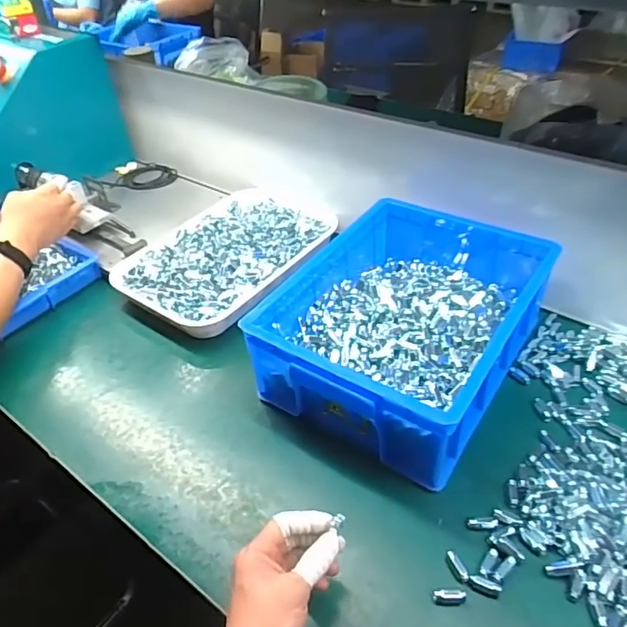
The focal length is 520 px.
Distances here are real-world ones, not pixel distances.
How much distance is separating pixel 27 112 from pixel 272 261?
558 millimetres

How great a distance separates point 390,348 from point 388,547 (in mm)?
217

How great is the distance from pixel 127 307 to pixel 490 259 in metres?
0.552

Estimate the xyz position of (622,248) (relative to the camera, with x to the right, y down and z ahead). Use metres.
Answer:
(0.446, -0.093, 0.755)

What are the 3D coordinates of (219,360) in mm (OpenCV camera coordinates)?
(-131, 66, 726)

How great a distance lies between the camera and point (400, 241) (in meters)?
0.803

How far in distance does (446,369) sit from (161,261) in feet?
1.618

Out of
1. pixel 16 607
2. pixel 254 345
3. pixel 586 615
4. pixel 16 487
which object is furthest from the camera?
pixel 16 607

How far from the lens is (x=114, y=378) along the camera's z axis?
72.0 cm

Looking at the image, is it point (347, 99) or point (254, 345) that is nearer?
point (254, 345)

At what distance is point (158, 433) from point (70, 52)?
750 millimetres

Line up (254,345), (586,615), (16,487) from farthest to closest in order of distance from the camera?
(16,487), (254,345), (586,615)

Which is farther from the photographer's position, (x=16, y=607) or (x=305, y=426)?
(x=16, y=607)

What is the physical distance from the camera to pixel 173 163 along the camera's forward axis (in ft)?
3.825

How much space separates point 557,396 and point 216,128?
0.800m

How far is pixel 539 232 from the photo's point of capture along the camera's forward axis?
0.873 m

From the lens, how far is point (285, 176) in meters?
1.007

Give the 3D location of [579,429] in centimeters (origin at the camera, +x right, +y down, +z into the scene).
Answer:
(30.5, 13.3, 59.9)

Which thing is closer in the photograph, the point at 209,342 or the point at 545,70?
the point at 209,342

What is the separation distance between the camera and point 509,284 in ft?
2.397

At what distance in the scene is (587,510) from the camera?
20.21 inches

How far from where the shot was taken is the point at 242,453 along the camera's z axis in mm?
611

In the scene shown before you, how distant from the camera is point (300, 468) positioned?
0.591 m
